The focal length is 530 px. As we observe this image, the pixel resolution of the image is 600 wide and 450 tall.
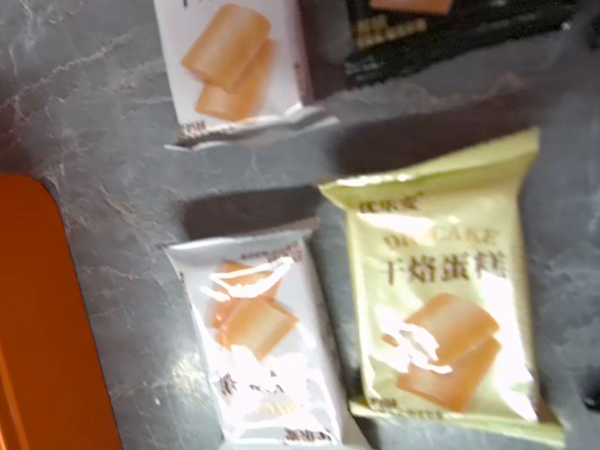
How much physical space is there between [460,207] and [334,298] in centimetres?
4.9

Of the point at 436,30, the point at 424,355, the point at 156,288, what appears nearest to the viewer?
the point at 436,30

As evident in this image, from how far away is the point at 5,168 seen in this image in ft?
0.661

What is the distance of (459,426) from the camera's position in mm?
185

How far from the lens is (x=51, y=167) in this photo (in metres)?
0.198

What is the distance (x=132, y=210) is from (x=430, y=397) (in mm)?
113

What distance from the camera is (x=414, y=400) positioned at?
18.0cm

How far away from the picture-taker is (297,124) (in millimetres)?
166

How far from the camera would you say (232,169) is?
18.7cm

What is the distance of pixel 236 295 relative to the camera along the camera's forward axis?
18.2 cm

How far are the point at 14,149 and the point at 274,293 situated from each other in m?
0.121

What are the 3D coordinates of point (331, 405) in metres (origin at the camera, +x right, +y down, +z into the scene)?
(0.008, 0.054, 0.187)

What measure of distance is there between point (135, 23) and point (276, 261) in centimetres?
9.2

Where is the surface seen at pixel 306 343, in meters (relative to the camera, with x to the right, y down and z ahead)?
(0.000, 0.036, 0.183)

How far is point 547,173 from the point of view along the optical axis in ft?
0.569

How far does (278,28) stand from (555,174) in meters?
0.084

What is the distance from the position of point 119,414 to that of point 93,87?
0.131 m

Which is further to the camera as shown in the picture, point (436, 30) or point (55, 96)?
point (55, 96)

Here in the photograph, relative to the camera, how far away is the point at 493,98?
0.170 meters

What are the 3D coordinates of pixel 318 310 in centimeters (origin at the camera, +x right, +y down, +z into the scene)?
(0.4, 2.5, 18.2)

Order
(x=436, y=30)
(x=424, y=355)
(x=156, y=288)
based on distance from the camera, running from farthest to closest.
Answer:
(x=156, y=288)
(x=424, y=355)
(x=436, y=30)

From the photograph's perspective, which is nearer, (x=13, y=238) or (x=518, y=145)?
(x=518, y=145)

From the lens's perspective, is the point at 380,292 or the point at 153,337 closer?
the point at 380,292
